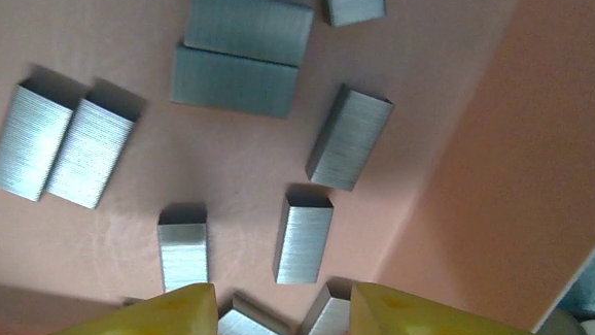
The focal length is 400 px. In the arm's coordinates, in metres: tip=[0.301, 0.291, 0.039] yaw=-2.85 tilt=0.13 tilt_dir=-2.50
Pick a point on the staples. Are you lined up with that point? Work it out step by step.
Staples: at (242, 52)
Spot straight below the gripper: (273, 246)
Error right in the image ~ -0.007 m
Error up in the image ~ 0.054 m
Image right, in the arm's axes = (cos(yaw), sin(yaw)) = (cos(-2.85), sin(-2.85)) = (-0.958, -0.287)
Image up, in the arm's axes = (-sin(yaw), cos(yaw)) = (0.287, -0.958)
Move = error right * image right + error up * image up = -0.007 * (-0.958, -0.287) + 0.054 * (0.287, -0.958) = (0.022, -0.050) m
Target = tip + move = (0.301, 0.291) + (0.022, -0.050) = (0.323, 0.241) m
Distance to move = sqrt(0.022**2 + (-0.050)**2) = 0.055 m
Lined up (within 0.02 m)? 0.055 >= 0.02, so no
